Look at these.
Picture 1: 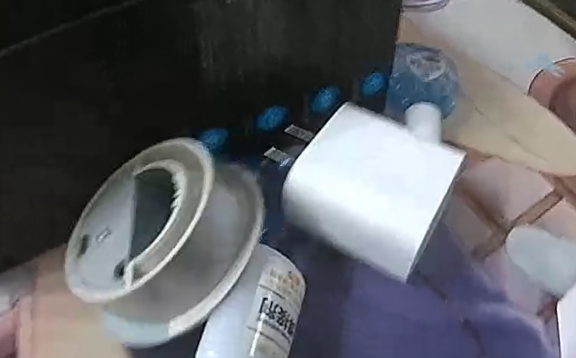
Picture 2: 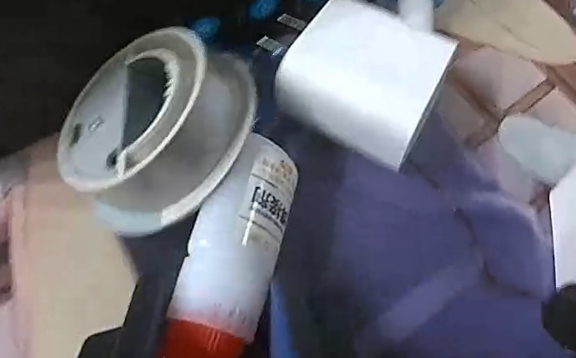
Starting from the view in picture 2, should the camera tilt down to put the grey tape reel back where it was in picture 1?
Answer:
No.
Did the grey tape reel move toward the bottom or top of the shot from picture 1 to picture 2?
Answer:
Top.
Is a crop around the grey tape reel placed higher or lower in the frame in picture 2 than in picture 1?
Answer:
Higher.
